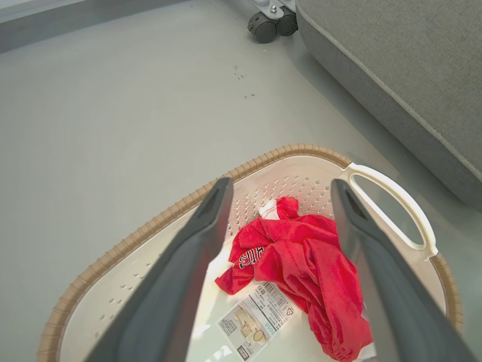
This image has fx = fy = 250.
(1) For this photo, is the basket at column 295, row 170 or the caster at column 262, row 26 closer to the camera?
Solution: Looks like the basket.
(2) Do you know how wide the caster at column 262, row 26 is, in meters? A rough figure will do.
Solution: 0.06 meters, roughly.
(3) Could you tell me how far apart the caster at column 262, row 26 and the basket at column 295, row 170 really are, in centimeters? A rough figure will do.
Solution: Roughly 39 centimeters in a straight line.
